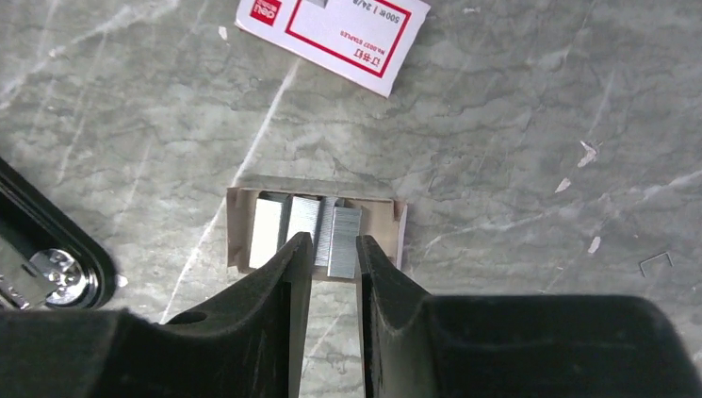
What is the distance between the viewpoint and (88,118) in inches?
7.29

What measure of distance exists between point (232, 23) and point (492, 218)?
0.464 feet

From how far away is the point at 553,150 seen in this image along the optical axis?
6.88 inches

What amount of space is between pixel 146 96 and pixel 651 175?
0.224 metres

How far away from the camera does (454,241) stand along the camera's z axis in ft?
0.614

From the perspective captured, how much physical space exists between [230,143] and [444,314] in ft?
0.542

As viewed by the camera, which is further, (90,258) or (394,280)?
(90,258)

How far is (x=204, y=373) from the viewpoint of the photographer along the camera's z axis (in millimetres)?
51

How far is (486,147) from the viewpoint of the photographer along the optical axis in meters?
0.176

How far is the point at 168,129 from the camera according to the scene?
0.604 feet

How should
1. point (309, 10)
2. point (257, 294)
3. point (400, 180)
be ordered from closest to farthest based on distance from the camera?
point (257, 294)
point (309, 10)
point (400, 180)

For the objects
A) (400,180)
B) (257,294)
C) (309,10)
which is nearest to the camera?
(257,294)

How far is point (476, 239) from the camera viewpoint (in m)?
0.186

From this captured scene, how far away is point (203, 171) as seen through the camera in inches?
7.38

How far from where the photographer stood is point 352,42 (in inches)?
6.28

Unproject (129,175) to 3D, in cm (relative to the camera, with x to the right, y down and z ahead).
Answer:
(-10.4, -1.1, 19.0)

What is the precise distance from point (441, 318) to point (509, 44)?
0.161 metres

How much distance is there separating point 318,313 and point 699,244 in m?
0.175

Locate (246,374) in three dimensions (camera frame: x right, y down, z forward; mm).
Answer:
(-16, 27, 62)

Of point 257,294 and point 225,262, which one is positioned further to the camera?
point 225,262

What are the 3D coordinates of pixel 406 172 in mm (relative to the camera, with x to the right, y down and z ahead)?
(25, -12, 181)

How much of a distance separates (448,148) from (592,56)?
68 mm

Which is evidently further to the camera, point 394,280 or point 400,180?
point 400,180
